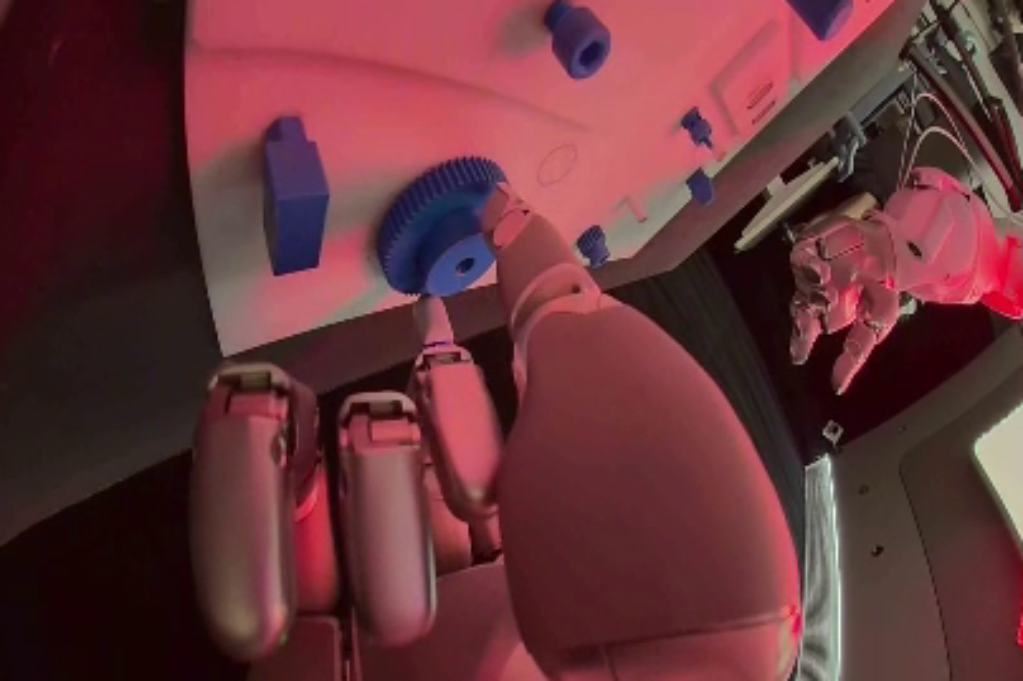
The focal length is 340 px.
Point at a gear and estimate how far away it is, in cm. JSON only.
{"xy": [444, 226], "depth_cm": 11.9}
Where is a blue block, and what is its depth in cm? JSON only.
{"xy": [297, 193], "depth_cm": 5.8}
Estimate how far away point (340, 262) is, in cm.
12.4
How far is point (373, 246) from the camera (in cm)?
12.9
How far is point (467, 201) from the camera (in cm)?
12.0
